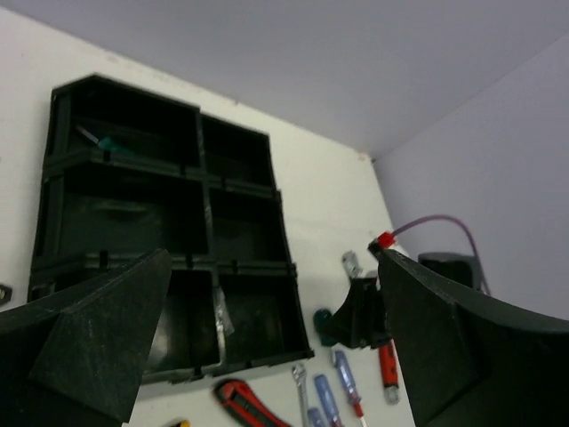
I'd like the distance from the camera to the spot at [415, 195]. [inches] 35.6 inches
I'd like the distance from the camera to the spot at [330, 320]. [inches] 21.2 inches
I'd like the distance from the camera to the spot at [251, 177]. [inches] 24.7 inches
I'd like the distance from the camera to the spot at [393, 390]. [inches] 24.3 inches
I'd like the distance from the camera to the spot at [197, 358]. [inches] 15.7 inches
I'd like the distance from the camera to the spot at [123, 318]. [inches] 4.3 inches
